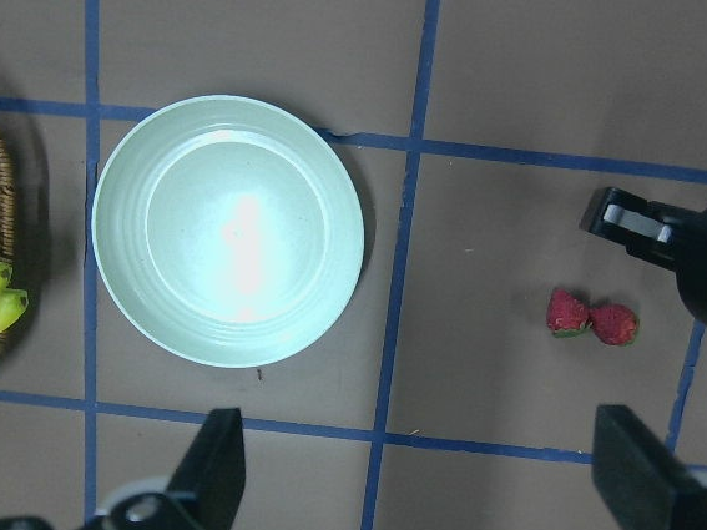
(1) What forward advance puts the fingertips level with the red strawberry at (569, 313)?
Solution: 27.2 cm
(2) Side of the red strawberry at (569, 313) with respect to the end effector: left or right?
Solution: right
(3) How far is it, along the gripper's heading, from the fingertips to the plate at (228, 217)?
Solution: 28.9 cm
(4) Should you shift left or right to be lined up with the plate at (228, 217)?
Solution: left
